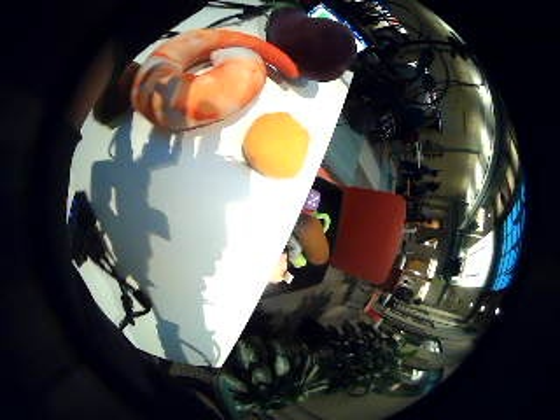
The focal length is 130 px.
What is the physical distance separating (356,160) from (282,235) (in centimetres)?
200.9

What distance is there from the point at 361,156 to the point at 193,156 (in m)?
2.248

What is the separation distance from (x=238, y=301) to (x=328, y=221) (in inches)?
15.47

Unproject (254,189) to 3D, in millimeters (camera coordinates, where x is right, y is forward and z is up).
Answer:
(-30, 134, 13)

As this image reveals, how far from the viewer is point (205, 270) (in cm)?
11.5

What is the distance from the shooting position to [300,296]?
4.752ft

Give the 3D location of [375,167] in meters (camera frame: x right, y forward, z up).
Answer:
(1.771, 2.201, 0.685)

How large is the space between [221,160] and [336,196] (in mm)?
465

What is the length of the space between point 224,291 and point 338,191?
1.555 feet

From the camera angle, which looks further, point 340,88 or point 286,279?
point 286,279

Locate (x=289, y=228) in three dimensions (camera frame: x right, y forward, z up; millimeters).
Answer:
(7, 163, -33)

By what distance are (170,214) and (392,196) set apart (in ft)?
2.050

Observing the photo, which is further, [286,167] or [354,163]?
[354,163]

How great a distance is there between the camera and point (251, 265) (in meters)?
0.143

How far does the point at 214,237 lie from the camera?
0.118 metres

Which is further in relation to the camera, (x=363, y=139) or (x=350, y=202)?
(x=363, y=139)

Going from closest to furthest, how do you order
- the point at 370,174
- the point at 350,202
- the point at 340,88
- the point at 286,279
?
the point at 340,88, the point at 286,279, the point at 350,202, the point at 370,174

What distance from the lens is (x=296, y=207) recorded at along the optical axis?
165 mm

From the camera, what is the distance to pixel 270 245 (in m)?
0.153

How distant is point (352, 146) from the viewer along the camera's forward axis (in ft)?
5.422

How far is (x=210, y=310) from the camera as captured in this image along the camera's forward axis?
4.71 inches

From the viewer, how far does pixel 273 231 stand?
0.501 feet

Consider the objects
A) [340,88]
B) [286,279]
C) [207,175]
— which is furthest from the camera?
[286,279]
